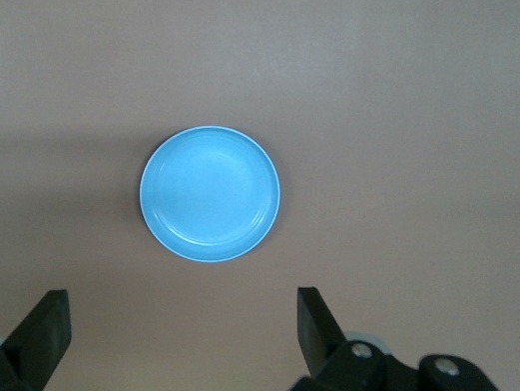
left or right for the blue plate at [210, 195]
Right.
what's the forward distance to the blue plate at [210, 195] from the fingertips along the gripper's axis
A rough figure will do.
40 centimetres.
